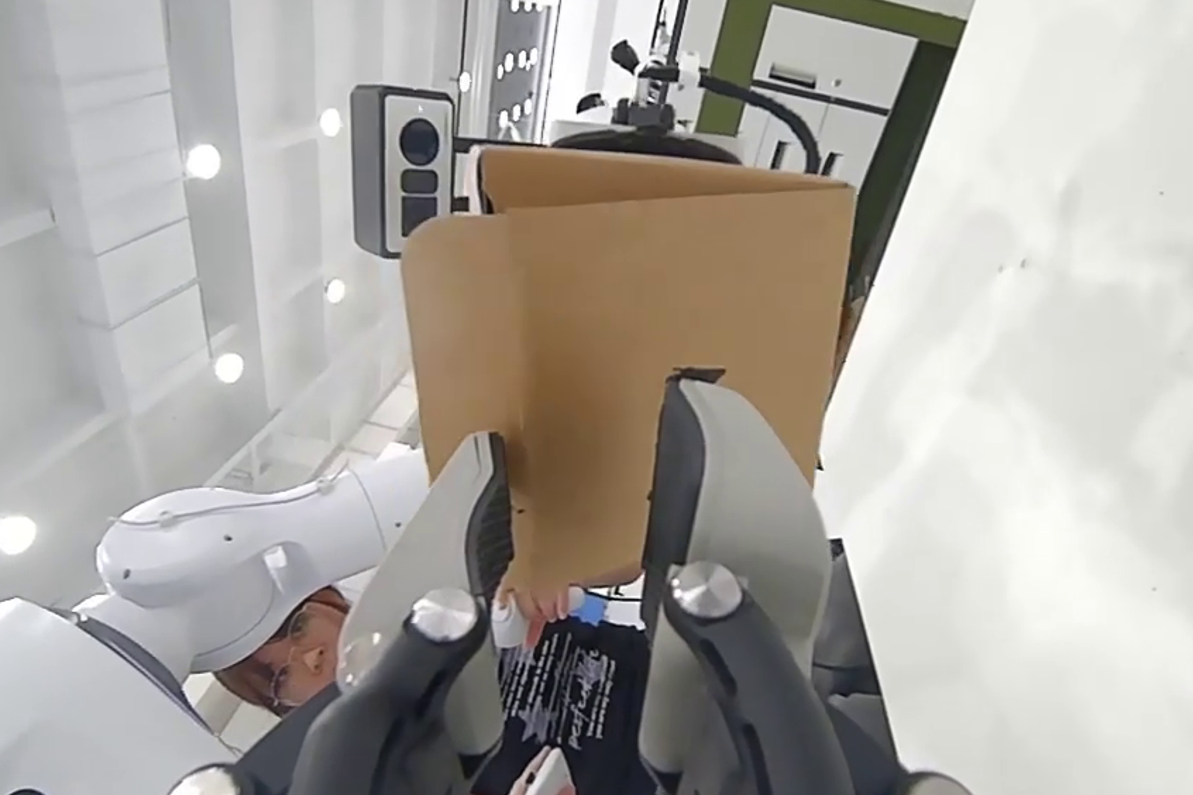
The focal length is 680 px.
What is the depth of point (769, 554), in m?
0.10
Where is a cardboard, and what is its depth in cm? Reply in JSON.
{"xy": [556, 307], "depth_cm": 13.5}
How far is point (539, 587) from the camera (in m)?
0.15
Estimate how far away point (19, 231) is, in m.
3.55
